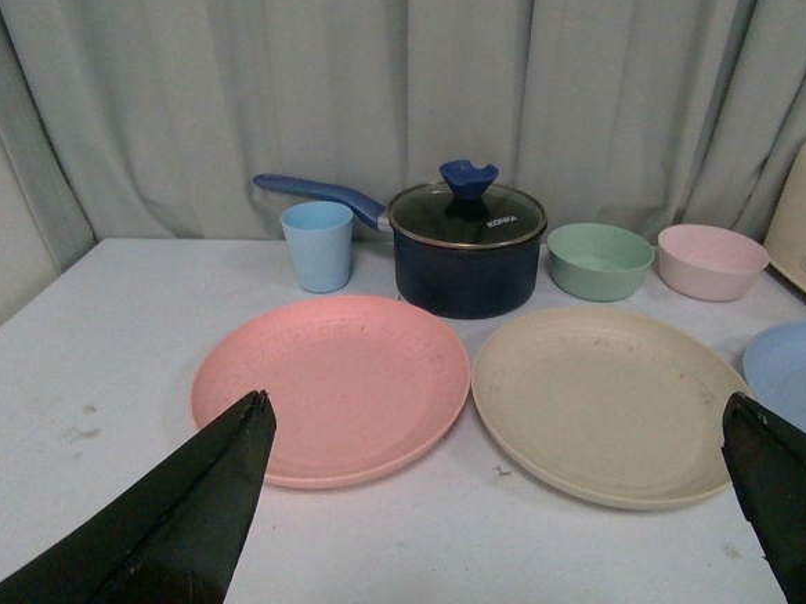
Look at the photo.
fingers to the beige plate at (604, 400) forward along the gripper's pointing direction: 27.3 centimeters
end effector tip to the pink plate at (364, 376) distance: 40.1 centimeters
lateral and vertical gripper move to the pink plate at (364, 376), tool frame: left: 7.2 centimeters, down: 25.0 centimeters
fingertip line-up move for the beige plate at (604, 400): right: 13.3 centimeters, down: 24.9 centimeters
